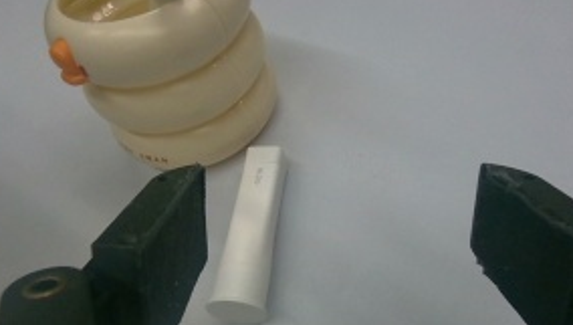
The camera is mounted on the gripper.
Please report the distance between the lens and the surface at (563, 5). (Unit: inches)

11.4 in.

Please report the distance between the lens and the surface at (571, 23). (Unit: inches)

10.9 in.

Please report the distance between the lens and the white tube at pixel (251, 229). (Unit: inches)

8.0 in.

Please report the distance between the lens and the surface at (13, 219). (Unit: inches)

10.3 in.

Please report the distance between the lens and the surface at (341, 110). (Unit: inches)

10.5 in.

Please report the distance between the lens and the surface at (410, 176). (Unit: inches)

9.0 in.

